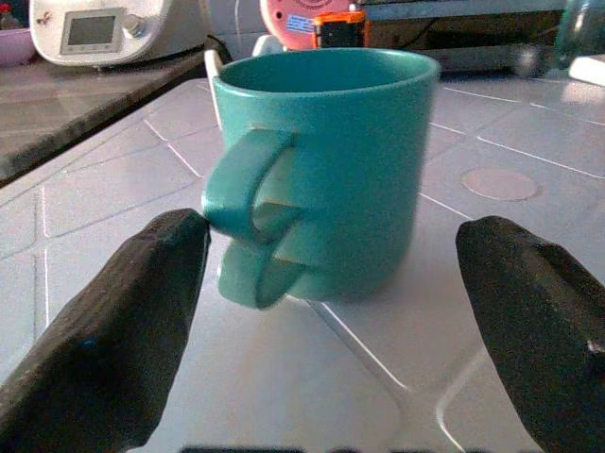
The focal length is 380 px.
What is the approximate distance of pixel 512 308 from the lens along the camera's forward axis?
0.076 meters

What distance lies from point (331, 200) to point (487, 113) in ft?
0.984

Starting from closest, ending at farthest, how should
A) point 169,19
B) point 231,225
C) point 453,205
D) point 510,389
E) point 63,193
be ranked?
1. point 510,389
2. point 231,225
3. point 453,205
4. point 63,193
5. point 169,19

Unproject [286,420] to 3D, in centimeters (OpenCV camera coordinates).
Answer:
(-0.5, 6.2, 12.0)

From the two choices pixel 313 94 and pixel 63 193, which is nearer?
pixel 313 94

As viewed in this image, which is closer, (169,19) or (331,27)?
(331,27)

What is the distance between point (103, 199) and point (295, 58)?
0.172 meters

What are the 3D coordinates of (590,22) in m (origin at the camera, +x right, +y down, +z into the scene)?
(0.337, -0.236, 0.454)

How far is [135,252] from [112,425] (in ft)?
0.095

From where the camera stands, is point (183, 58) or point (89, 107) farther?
point (183, 58)

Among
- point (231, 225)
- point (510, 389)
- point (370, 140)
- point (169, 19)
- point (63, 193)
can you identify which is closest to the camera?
point (510, 389)

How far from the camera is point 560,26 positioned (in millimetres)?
499

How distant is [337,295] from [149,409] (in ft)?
0.324

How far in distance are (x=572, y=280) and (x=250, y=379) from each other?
0.101 meters

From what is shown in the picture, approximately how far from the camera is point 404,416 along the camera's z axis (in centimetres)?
12.1

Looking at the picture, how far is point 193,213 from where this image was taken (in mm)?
91

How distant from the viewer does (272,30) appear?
1.663 ft

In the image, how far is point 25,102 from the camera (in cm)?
52.9

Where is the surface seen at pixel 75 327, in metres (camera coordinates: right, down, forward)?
(-0.034, 0.016, 0.057)

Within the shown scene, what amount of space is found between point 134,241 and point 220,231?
0.091ft

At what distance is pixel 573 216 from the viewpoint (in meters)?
0.209

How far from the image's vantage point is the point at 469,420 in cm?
11.8

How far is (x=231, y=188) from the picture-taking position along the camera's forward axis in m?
0.099
